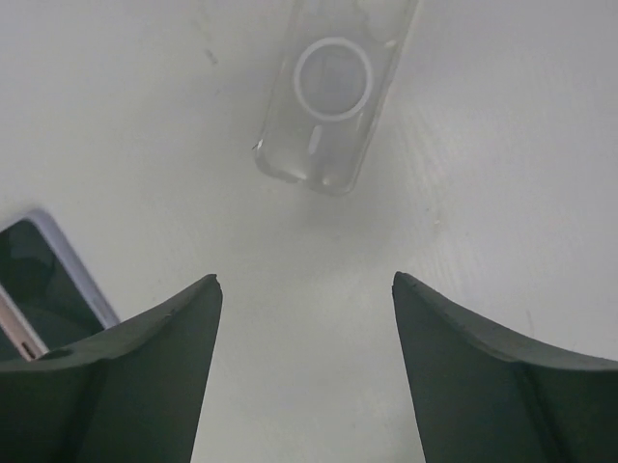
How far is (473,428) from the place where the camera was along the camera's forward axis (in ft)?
0.260

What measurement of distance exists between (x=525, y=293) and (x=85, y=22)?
382mm

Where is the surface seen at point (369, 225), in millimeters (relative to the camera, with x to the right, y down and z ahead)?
(45, -9, 285)

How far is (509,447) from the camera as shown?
68mm

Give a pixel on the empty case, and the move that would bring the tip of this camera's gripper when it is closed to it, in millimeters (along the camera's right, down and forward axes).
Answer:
(333, 91), offset (18, -120, 114)

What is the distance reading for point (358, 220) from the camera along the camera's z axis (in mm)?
285

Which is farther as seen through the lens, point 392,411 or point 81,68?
point 392,411

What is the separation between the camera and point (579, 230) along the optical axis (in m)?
0.268

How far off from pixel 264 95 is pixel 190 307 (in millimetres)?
200

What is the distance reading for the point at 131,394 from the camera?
76mm

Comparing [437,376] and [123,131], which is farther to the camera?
[123,131]

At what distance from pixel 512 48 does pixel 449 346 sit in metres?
0.235

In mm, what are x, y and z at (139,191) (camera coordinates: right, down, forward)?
(-136, -36, 300)

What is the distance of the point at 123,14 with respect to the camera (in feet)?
0.871

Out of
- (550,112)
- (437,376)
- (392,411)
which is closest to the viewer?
(437,376)

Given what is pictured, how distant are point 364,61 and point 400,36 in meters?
0.028

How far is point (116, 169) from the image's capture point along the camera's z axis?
0.975 feet

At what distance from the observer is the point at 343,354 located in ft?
1.040
